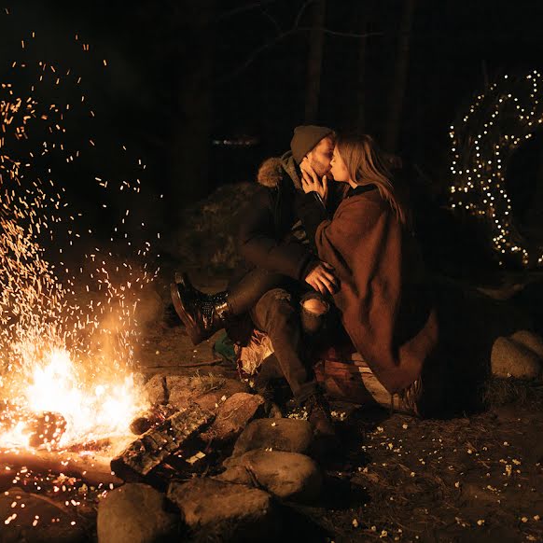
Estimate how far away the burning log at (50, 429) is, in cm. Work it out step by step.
Edge pixels: (31, 429), (65, 429)
Physical size ≈ 21.3 cm
Apparent size = 65 − 31 = 34 px
Focal length ≈ 660 px
Distance from the camera = focal length × physical size / apparent size = 660 × 21.3 / 34 = 413.5 cm
